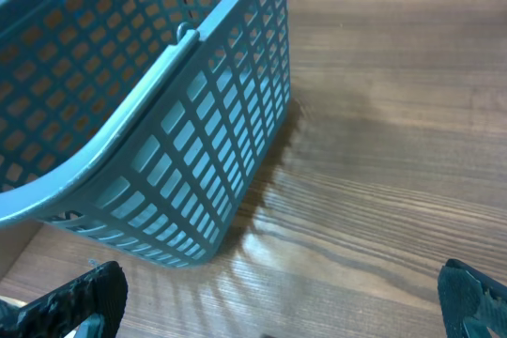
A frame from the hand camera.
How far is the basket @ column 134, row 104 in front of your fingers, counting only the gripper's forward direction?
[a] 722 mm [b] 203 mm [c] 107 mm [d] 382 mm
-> c
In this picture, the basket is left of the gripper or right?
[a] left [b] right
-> a
